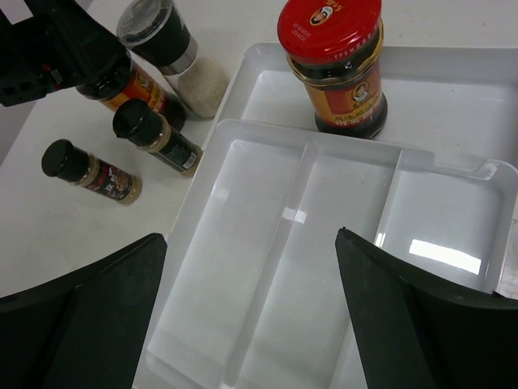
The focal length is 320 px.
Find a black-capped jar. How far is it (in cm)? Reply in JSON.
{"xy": [65, 162], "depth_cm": 31.4}
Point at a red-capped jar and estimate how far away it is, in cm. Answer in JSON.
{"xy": [332, 38], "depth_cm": 19.3}
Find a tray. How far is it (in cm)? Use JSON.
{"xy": [254, 316], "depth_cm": 28.5}
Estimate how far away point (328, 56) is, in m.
0.195
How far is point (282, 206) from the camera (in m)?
0.317
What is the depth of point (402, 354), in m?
0.080
